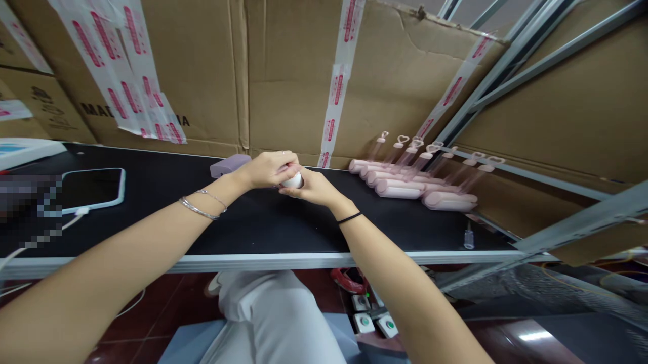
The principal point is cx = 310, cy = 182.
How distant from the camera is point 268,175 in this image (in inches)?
9.30

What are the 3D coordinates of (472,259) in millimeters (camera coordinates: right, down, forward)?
(332, 211, 329)

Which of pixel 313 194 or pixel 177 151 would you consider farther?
pixel 177 151

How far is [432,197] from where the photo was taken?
1.371 feet

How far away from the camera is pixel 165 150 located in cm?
47.0

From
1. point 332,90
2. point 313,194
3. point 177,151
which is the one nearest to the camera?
point 313,194

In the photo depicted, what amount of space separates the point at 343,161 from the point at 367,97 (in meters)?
0.25

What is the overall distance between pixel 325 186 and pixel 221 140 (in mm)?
390

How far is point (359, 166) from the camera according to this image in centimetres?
52.6

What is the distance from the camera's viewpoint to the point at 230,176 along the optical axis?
0.790 ft

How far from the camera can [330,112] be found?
454 millimetres

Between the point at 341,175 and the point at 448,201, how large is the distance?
0.951ft

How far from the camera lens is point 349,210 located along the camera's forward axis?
0.821ft

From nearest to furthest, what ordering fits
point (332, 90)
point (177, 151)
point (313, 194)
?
1. point (313, 194)
2. point (332, 90)
3. point (177, 151)

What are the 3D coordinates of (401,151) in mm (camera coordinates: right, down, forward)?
(270, -116, 476)

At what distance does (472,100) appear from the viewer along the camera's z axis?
17.78 inches

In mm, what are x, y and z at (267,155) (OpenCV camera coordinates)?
(-65, -52, 243)

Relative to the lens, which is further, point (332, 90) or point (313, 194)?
point (332, 90)

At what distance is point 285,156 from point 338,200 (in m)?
0.12

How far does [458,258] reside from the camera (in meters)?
0.32

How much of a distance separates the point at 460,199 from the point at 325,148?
40.6 cm

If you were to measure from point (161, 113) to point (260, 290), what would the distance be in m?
0.61
